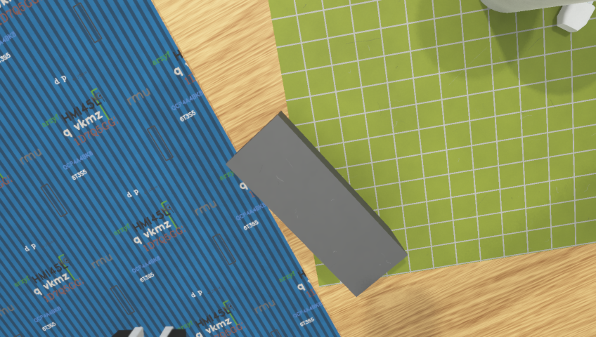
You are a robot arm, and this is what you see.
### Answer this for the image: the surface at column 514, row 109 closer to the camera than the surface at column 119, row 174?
Yes

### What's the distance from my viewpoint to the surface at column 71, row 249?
Roughly 1131 mm from the viewpoint.

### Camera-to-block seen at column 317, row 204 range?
Depth: 253 mm.

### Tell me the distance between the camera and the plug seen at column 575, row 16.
About 267 mm from the camera.

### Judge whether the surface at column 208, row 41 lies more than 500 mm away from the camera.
No

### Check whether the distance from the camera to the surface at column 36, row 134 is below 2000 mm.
Yes

